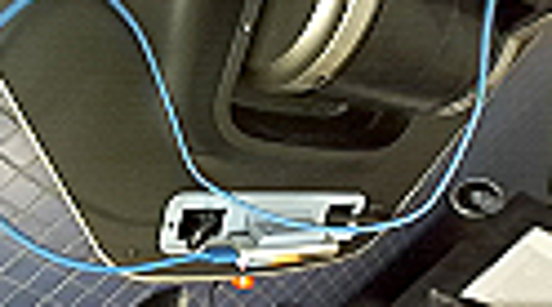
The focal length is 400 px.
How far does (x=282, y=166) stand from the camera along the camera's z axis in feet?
1.100

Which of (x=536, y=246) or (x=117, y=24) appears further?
(x=536, y=246)

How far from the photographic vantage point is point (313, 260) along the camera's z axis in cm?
39.3

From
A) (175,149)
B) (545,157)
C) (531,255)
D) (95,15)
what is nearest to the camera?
(95,15)

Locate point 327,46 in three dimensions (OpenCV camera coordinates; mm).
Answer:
(26, -56, 215)

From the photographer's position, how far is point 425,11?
0.229 metres

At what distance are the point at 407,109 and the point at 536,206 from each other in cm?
96.9

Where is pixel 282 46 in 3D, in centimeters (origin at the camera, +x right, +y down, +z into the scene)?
(0.3, -6.1, 22.9)

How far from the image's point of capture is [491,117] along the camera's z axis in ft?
3.806

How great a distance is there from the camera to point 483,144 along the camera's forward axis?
47.32 inches

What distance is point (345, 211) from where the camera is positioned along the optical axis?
0.406 meters

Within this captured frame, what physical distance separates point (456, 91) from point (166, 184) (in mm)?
214

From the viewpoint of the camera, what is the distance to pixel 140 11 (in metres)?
0.233

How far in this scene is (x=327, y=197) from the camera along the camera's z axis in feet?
1.257

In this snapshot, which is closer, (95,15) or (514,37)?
(95,15)

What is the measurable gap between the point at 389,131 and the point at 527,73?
979mm

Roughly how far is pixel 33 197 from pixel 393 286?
112.1 centimetres

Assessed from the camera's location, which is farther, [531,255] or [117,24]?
[531,255]

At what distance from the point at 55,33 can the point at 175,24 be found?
72 millimetres

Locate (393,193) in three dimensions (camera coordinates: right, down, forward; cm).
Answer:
(12.5, 4.3, 44.5)

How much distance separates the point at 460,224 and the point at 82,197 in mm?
1226

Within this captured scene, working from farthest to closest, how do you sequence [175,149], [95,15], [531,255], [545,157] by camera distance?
[545,157]
[531,255]
[175,149]
[95,15]

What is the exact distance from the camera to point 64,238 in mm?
602
